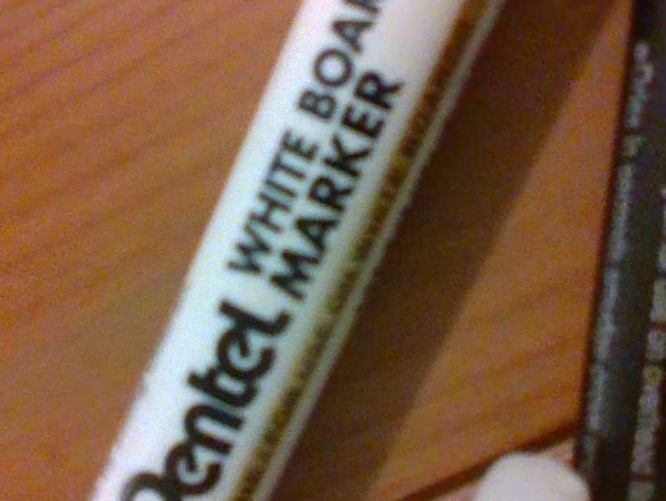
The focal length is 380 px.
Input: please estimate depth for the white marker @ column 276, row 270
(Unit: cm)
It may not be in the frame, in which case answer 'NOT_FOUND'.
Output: 7.0 cm
